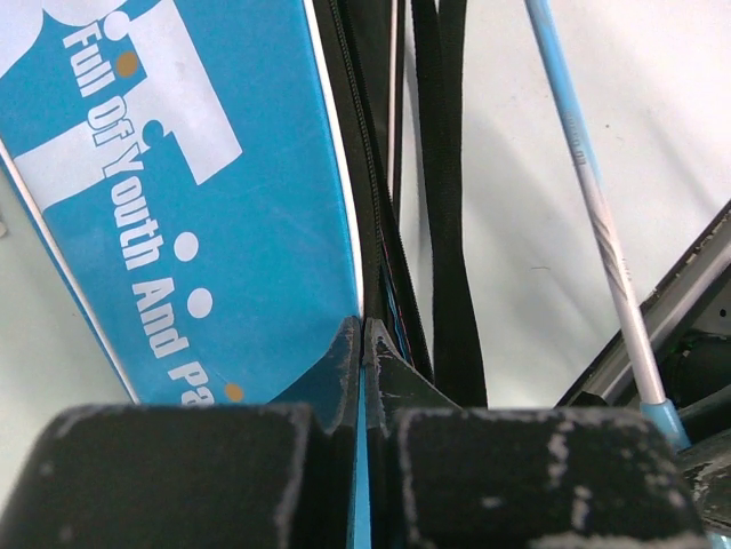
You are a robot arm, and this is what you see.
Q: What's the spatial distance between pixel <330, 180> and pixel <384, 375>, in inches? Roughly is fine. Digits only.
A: 3
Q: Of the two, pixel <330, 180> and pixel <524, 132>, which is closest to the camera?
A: pixel <330, 180>
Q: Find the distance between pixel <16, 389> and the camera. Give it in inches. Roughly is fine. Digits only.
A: 9
